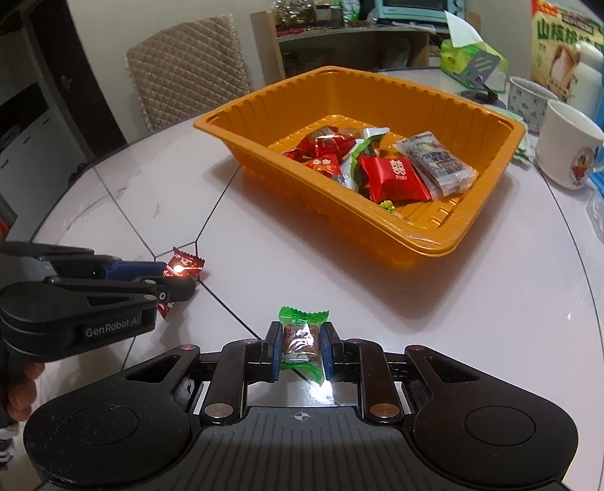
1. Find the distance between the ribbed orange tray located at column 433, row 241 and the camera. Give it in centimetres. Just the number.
12.5
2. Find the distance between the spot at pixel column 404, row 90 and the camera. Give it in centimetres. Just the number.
26.4
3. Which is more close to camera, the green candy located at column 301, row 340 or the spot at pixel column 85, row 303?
spot at pixel column 85, row 303
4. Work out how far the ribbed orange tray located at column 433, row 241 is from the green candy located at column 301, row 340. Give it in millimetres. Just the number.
81
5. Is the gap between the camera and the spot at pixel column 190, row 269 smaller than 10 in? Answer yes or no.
Yes.
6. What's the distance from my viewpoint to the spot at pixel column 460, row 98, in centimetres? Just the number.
22.5
